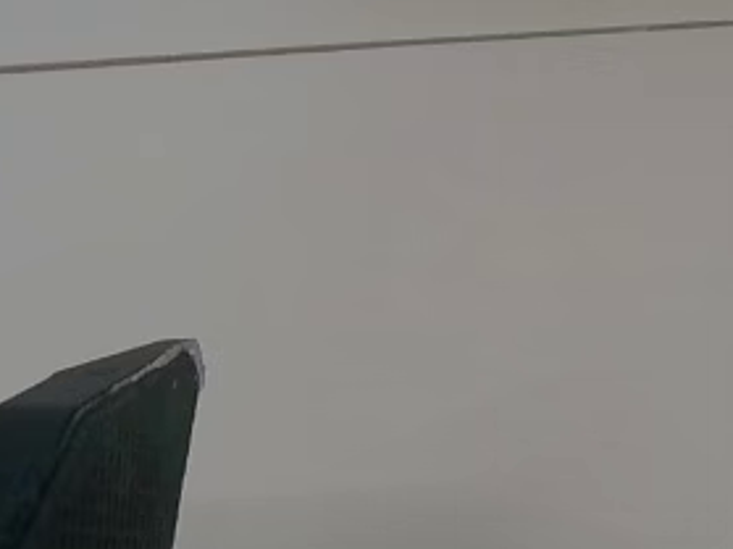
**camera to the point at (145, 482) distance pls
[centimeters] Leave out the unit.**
8.8

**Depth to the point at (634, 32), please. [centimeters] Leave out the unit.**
22.3

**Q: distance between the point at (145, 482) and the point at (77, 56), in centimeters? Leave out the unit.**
18.9

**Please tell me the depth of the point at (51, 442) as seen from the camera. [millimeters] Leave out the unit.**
74

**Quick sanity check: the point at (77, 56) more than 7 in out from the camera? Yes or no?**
yes

